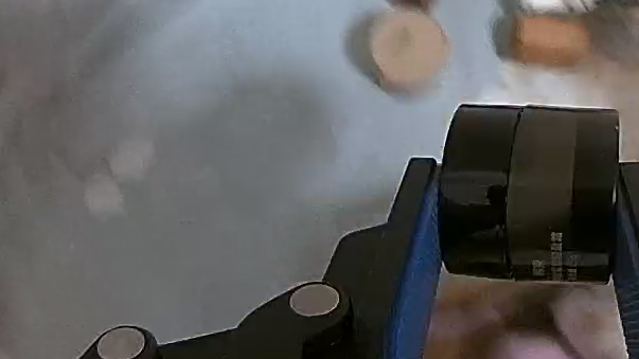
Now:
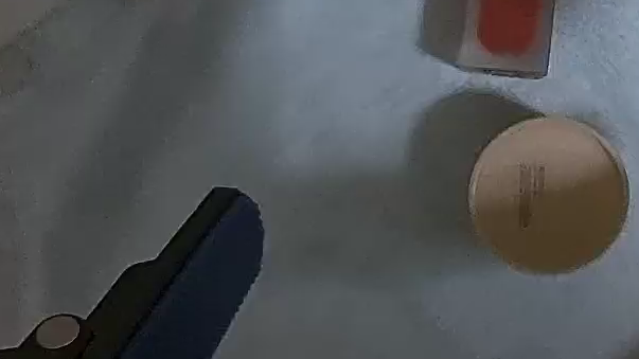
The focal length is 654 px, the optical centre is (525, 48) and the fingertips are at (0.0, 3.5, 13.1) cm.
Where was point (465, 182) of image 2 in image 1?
[373, 32]
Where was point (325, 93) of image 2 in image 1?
out of view
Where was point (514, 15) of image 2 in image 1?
out of view
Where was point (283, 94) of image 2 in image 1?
out of view
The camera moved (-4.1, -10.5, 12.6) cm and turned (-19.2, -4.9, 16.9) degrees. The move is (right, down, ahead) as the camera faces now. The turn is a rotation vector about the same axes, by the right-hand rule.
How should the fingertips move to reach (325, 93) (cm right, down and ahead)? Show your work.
Match in image 1: out of view, so can't triangulate
Estimated depth ≈ 14.7 cm
Right of the camera ≈ -4.7 cm
Down from the camera ≈ 1.1 cm
From the fingertips = (right, down, depth) - fingertips = (-4.7, 1.1, 14.7) - (0.0, 3.5, 13.1) = (-4.7, -2.4, 1.6) cm
Would closing now pinch that exact spot? no
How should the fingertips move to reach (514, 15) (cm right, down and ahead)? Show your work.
Match in image 1: out of view, so can't triangulate
Estimated depth ≈ 14.1 cm
Right of the camera = (x - centre x) * depth / focal length = (514 - 525) * 14.1 / 654 = -0.2 cm
Down from the camera = (y - centre y) * depth / focal length = (15 - 48) * 14.1 / 654 = -0.7 cm
From the fingertips = (right, down, depth) - fingertips = (-0.2, -0.7, 14.1) - (0.0, 3.5, 13.1) = (-0.2, -4.2, 1.0) cm
Would closing now pinch that exact spot? no
